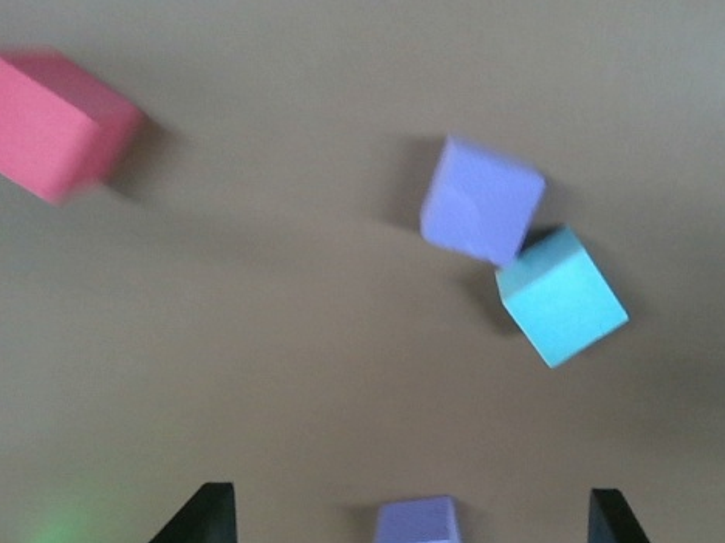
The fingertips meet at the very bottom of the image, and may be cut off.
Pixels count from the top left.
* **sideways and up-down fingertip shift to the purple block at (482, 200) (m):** right: 0.029, then up: 0.099
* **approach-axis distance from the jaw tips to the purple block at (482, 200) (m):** 0.203
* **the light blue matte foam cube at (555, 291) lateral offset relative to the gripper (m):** right: 0.076
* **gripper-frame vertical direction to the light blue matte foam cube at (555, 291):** up
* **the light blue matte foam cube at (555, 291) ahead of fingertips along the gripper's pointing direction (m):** 0.223
